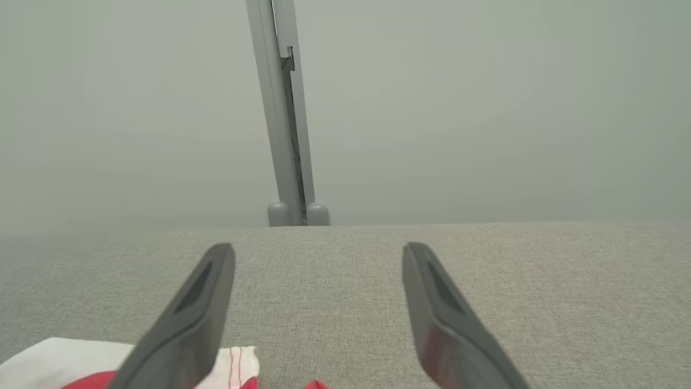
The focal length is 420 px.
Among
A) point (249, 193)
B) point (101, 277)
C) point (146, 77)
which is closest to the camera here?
point (101, 277)

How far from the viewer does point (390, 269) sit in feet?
1.107

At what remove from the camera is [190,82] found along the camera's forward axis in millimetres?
669

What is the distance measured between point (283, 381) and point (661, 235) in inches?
13.92

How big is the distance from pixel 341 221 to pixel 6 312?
52.2 centimetres

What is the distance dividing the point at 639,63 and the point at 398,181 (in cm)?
36.7

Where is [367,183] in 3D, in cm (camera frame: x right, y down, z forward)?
(3.5, -1.8, 71.8)

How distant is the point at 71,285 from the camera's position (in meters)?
0.335

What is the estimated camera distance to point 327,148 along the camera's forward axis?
69.5cm

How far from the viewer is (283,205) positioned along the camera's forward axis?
0.759 metres

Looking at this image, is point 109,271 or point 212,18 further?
point 212,18

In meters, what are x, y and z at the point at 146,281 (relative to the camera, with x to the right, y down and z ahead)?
(-0.168, 0.073, 0.335)

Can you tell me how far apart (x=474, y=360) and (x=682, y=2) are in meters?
0.696

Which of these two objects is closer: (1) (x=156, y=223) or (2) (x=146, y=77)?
(2) (x=146, y=77)

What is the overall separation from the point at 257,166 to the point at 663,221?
0.560 m

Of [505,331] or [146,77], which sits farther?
[146,77]

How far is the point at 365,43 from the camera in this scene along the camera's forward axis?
61.7 centimetres

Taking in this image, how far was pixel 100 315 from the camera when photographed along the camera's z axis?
295 millimetres

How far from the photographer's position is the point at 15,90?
27.04 inches

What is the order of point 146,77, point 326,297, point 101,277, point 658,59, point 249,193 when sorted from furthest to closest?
point 249,193, point 146,77, point 658,59, point 101,277, point 326,297

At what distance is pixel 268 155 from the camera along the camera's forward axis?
2.358 feet

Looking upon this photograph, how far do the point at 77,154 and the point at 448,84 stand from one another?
0.658 metres

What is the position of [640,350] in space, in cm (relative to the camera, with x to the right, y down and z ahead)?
(17.4, 9.2, 25.1)
